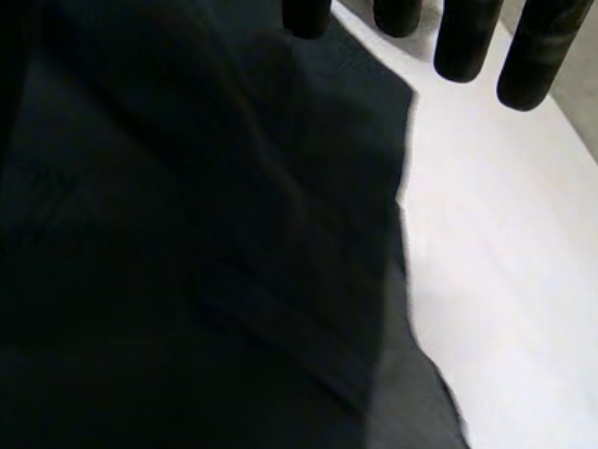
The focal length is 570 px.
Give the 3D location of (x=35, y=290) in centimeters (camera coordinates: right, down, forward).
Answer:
(-7.6, 1.9, 16.1)

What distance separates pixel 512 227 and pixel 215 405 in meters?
0.285

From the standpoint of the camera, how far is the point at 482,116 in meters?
0.468

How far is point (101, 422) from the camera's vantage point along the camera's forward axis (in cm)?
14.3

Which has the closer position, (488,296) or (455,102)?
(488,296)

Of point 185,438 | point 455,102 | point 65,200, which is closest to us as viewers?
point 185,438

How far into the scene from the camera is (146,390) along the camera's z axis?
0.499 feet

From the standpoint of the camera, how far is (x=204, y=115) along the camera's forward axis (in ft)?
0.781

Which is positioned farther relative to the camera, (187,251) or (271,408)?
(187,251)

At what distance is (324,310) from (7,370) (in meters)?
0.113

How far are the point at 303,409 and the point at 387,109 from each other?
0.709 ft

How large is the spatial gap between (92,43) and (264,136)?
0.081 metres

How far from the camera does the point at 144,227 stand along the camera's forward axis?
0.194 metres

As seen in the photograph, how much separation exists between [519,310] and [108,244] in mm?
237

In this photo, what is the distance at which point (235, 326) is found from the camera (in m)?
0.178

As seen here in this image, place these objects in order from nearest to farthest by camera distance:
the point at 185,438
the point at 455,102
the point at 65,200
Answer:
the point at 185,438
the point at 65,200
the point at 455,102

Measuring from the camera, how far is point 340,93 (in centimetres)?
29.9

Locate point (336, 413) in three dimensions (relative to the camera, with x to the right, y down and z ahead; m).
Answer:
(0.011, 0.058, 0.172)

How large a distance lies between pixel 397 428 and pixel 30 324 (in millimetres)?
119

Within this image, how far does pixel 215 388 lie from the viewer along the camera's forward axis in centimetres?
15.3

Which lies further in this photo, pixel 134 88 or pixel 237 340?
pixel 134 88

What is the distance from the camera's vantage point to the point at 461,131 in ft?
1.388

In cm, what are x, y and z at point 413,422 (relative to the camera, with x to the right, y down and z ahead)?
(4.0, 6.9, 19.7)
